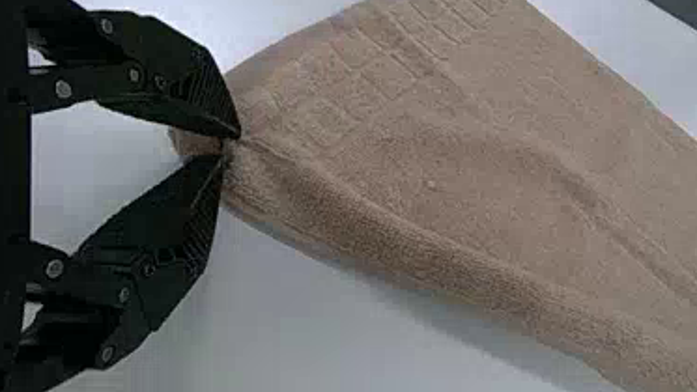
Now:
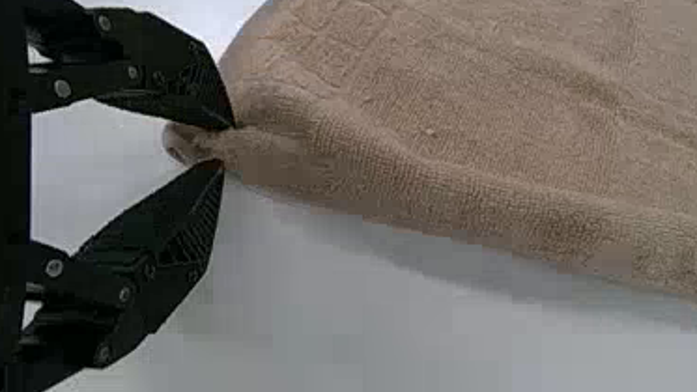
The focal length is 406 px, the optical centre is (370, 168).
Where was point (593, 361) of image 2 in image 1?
out of view
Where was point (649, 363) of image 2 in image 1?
out of view
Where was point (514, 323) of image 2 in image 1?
out of view
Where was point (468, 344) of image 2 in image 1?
out of view
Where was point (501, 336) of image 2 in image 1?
out of view
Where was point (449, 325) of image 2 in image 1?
out of view
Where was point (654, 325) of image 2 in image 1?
out of view
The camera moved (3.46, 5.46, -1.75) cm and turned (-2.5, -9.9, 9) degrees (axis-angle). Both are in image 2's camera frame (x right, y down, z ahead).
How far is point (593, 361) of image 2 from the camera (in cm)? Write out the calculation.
Match in image 1: out of view, so can't triangulate
Depth ≈ 19.0 cm
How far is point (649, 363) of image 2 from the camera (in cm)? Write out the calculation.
Match in image 1: out of view, so can't triangulate
Depth ≈ 19.2 cm
